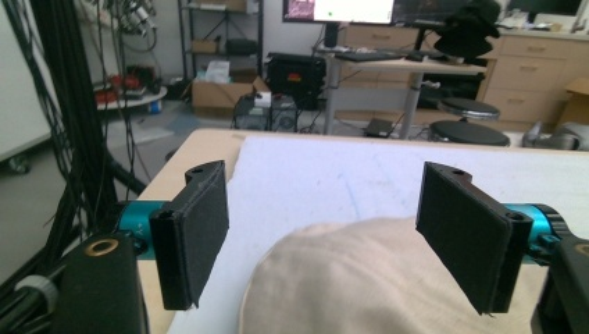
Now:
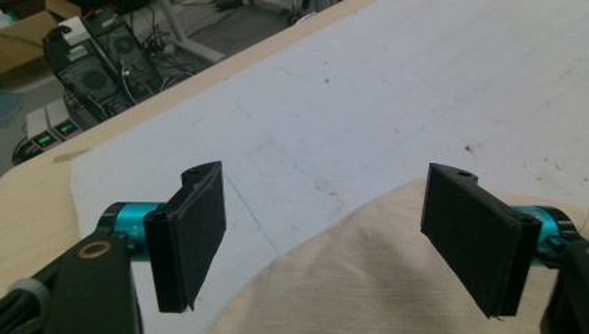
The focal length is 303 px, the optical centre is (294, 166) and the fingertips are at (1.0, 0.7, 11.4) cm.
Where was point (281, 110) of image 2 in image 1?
[406, 172]
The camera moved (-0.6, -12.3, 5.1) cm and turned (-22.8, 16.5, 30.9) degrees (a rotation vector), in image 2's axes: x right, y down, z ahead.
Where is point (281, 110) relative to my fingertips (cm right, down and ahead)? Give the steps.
In image 1: (406, 172)
Lens distortion: small
Corrected for the turn = (406, 172) rotated by (22.8, -16.5, -30.9) degrees = (277, 15)
Shift in y = 15 − 110 = -95 px
Pixels from centre = 15 − 166 = -151 px
Depth = (focal length × move down − pixels from centre × move ahead) / shift = (303 × (-12.3) − (-151) × 5.1) / (-95) = (-3726.9 − (-770.1)) / (-95) = -2956.8 / (-95) = 31.1 cm
Right of the camera = (x − centre x) × depth / focal length = (281 − 294) × 31.1 / 303 = -1.3 cm
Down from the camera = (y − centre y) × depth / focal length = (110 − 166) × 31.1 / 303 = -5.7 cm
Offset = (right, down, depth) − fingertips = (-1.3, -5.7, 31.1) − (1.0, 0.7, 11.4) = (-2.3, -6.4, 19.7) cm
If I closed now, would that point be between the fingertips? no
